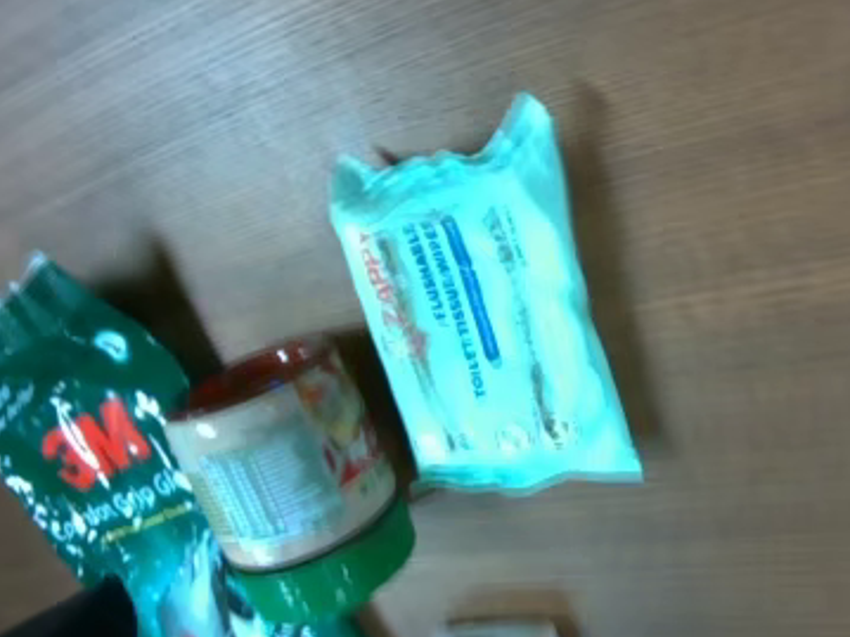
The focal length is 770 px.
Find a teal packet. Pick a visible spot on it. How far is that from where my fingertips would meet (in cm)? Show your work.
Where the fingertips would meet: pixel (502, 626), depth ≈ 9.5 cm
Teal packet: pixel (451, 219), depth ≈ 22.9 cm
Forward = object depth - fingertip depth = 22.9 - 9.5 = 13.4 cm
Right of the fingertips ≈ -1.5 cm
Down from the fingertips ≈ -7.2 cm
Straight-line distance = sqrt(forward^2 + right^2 + down^2) = sqrt(13.4^2 + (-1.5)^2 + (-7.2)^2) = 15.3 cm
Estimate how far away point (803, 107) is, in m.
0.217
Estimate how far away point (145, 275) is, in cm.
31.5
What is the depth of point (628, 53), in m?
0.227
